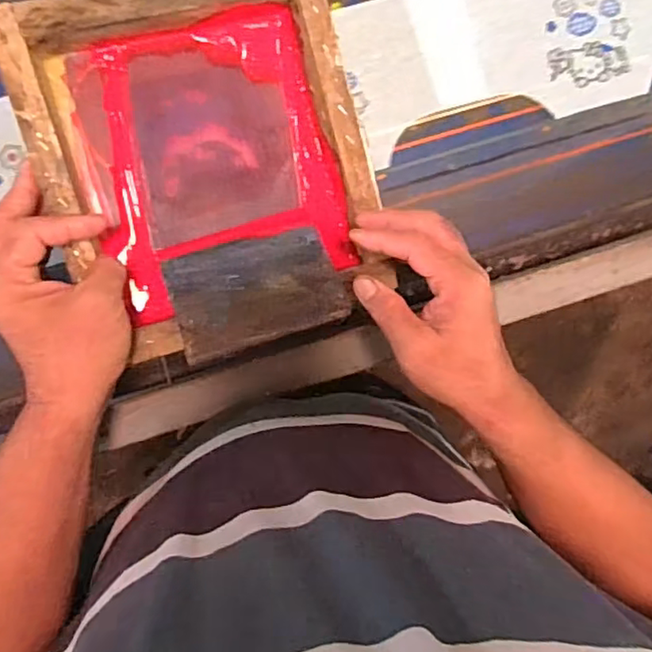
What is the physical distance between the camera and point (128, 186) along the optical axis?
18.86 inches

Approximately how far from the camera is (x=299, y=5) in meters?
0.443

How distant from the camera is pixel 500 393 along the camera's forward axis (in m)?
0.416

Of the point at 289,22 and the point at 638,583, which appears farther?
the point at 289,22

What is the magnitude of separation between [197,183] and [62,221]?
121mm

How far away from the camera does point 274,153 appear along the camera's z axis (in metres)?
0.497

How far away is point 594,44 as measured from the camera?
1.734ft

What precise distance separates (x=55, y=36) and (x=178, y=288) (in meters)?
0.191

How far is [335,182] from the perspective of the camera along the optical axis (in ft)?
1.635

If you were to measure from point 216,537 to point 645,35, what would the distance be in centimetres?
53.7

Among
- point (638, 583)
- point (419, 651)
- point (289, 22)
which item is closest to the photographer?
point (419, 651)

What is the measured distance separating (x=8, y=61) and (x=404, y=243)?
0.963ft

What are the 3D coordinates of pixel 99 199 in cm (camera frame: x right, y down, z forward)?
(-17.5, -9.8, 47.3)

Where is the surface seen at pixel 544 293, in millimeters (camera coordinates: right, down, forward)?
(193, -29, 540)

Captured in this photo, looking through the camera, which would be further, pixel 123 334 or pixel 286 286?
pixel 286 286

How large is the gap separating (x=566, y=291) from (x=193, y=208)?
333 millimetres

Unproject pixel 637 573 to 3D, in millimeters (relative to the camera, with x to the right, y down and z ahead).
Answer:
(204, 163, 401)

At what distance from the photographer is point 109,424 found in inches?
20.16

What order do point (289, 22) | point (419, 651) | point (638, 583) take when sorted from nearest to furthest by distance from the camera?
point (419, 651) → point (638, 583) → point (289, 22)

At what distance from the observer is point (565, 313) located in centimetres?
157.5

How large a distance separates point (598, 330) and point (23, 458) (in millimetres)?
1470

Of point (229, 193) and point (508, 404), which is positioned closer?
point (508, 404)

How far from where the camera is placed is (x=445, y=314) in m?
0.401
